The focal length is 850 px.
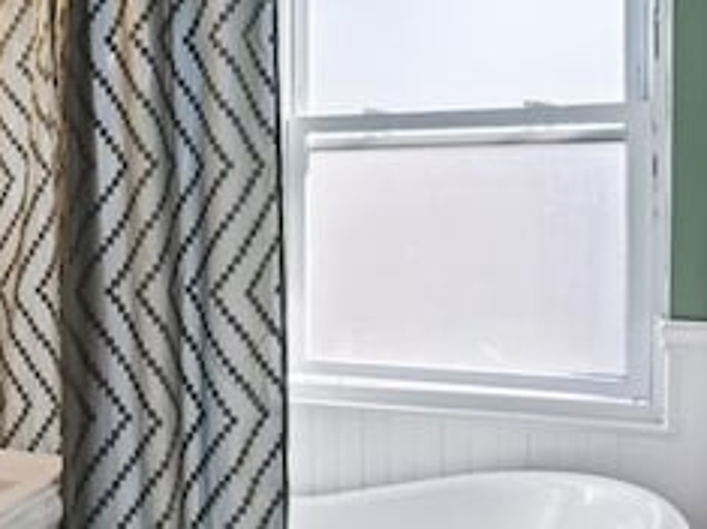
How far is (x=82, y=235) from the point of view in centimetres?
140

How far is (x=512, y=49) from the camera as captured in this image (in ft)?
7.56

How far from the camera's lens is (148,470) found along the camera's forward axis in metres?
1.45

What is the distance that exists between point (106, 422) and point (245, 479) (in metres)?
0.26

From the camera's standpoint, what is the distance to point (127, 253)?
4.63ft

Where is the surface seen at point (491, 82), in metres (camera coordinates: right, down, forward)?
(0.33, -0.48, 2.31)

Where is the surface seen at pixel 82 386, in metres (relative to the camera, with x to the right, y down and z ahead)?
(-0.47, 0.21, 1.41)

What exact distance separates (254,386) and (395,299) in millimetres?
954

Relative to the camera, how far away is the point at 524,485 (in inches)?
86.3

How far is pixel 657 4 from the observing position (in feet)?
7.23

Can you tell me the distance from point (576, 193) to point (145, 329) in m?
1.28

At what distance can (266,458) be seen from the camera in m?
1.50

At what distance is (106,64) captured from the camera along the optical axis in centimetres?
140

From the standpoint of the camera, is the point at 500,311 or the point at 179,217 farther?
the point at 500,311

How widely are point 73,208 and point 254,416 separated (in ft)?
1.54

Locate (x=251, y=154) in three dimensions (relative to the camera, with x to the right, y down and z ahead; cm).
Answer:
(-18, -18, 142)

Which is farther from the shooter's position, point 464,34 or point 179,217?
point 464,34

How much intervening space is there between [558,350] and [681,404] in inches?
10.9

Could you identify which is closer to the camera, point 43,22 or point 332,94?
point 43,22

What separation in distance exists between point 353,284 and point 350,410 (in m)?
0.33

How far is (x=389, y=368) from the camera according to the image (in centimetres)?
237
